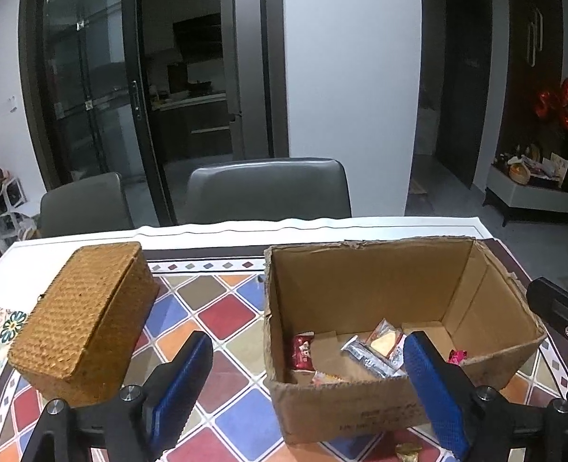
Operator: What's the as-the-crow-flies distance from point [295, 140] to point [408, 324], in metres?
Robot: That's roughly 1.080 metres.
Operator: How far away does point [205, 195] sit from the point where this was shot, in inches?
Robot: Roughly 25.6 inches.
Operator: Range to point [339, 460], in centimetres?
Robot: Roughly 22.2 centimetres.
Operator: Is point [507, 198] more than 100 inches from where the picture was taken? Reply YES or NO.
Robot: NO
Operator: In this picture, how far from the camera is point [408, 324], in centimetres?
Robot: It's about 34.3 centimetres away.
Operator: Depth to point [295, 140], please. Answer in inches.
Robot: 50.3 inches or so.
